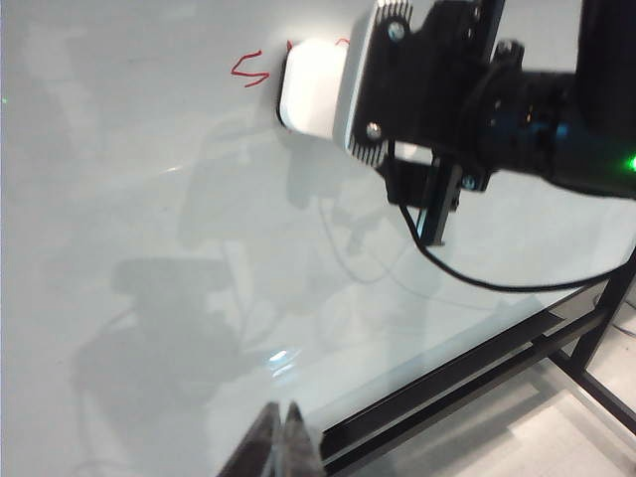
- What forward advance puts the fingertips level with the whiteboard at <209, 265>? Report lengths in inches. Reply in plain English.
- The axial distance from the jaws to the whiteboard at <209, 265> is 9.5 inches.
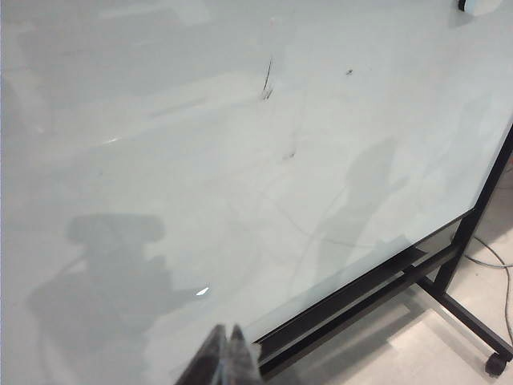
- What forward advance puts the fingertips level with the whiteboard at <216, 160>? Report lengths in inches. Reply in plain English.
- The axial distance from the jaws to the whiteboard at <216, 160> is 11.0 inches.
